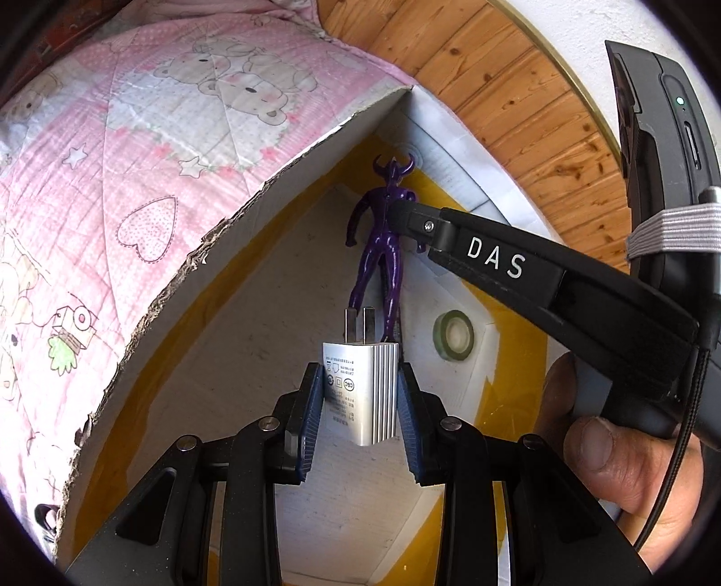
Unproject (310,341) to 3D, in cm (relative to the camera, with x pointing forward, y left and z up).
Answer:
(19.0, 3.2, -2.9)

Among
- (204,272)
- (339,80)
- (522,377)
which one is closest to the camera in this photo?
(204,272)

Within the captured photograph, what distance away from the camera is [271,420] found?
0.08 meters

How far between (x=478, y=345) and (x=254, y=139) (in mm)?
289

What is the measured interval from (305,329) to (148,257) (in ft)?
0.40

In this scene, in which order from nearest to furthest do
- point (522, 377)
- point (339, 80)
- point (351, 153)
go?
point (351, 153) < point (522, 377) < point (339, 80)

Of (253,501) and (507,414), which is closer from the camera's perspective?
(253,501)

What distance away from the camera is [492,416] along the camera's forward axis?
0.668 ft

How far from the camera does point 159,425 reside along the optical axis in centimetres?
12.8

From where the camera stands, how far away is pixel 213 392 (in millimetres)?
151

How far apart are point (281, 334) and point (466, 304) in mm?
178

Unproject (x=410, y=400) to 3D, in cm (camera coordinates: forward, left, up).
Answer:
(9.2, -1.9, -3.5)

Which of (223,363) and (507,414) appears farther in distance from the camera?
(507,414)

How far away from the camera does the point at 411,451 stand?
0.08 m

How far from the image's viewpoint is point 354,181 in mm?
211

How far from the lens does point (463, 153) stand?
0.15 metres

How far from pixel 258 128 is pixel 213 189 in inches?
3.17

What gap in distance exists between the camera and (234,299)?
171 millimetres

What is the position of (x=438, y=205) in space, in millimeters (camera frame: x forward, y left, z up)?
(191, -60, 69)

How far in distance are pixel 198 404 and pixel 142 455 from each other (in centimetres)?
5.9

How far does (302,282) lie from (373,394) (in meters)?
0.12

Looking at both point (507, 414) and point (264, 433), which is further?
point (507, 414)

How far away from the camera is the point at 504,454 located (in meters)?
0.07
